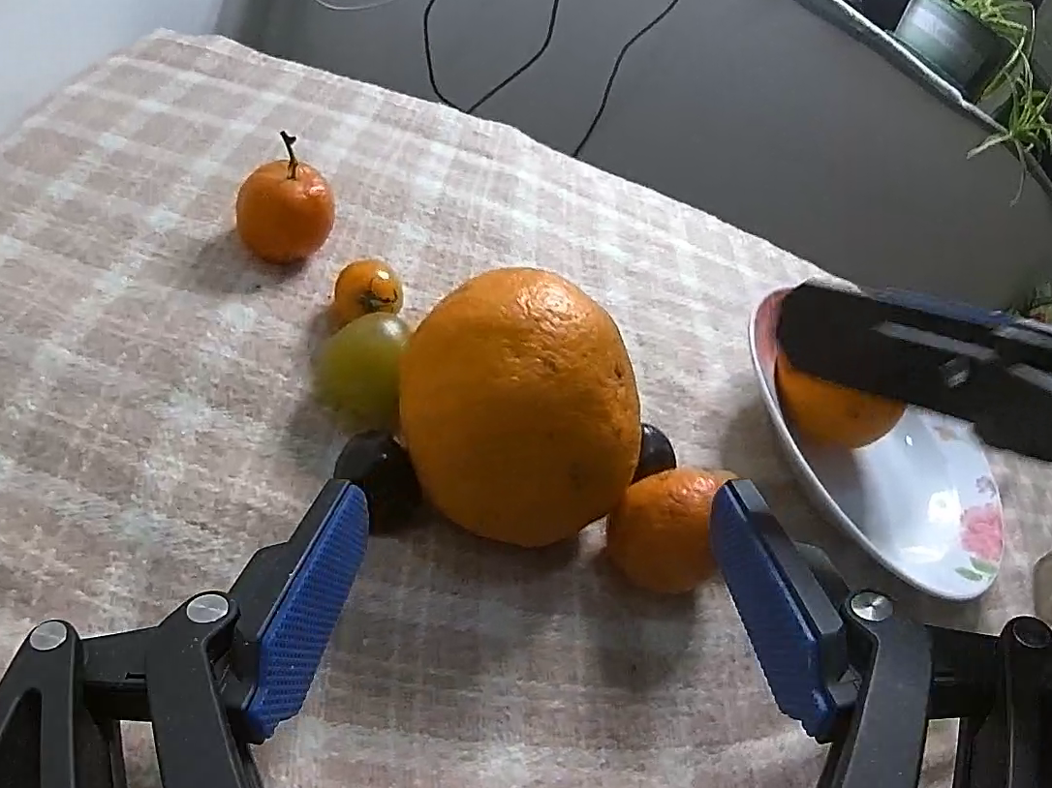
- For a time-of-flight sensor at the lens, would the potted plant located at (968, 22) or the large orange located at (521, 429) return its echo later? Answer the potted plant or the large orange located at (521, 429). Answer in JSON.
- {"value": "the potted plant"}
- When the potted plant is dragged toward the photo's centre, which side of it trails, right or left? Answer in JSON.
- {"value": "right"}
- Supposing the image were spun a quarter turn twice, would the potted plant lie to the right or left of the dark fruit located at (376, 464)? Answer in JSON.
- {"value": "left"}
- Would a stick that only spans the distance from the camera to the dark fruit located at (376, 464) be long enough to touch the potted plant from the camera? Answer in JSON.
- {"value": "no"}
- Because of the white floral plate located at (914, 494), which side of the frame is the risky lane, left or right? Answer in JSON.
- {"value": "right"}
